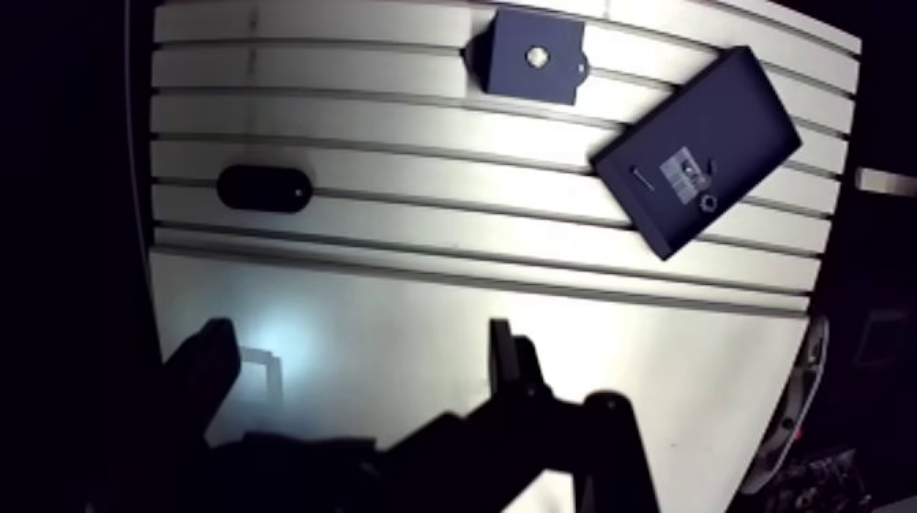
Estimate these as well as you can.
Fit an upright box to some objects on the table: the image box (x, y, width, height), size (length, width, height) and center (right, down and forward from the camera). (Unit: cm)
- dark blue tray: [592, 46, 209, 213]; [22.3, 14.1, 3.3]; [25.3, -11.1, 48.0] cm
- black oval object: [217, 165, 97, 48]; [10.0, 4.2, 2.0]; [-19.8, -7.0, 50.0] cm

